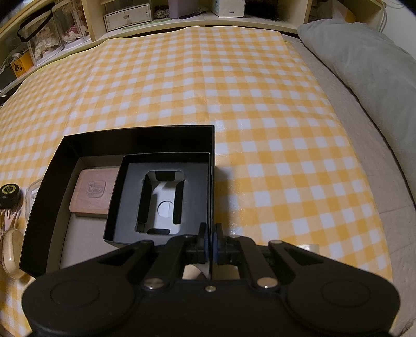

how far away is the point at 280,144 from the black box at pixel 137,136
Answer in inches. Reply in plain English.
Roughly 7.4 inches in a straight line.
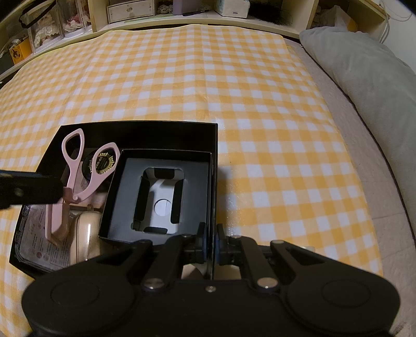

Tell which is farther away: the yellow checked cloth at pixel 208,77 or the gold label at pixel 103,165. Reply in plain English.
That's the yellow checked cloth.
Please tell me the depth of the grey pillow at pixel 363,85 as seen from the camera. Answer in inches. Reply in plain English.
Estimated at 11.4 inches.
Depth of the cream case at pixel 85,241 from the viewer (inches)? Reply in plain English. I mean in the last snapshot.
The depth is 5.5 inches.
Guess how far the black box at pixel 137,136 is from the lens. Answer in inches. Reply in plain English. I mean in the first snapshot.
Estimated at 7.8 inches.
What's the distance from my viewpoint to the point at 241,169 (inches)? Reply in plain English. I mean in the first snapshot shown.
Maybe 9.4 inches.
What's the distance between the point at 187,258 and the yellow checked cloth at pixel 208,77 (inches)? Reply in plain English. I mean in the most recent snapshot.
It comes to 12.8 inches.
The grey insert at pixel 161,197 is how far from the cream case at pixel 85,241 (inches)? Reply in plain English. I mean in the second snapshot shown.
Close to 3.6 inches.
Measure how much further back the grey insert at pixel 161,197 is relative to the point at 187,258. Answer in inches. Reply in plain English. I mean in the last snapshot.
Something like 4.5 inches.
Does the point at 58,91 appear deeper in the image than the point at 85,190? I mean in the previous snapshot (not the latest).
Yep
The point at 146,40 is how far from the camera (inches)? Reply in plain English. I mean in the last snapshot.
Its depth is about 15.3 inches.
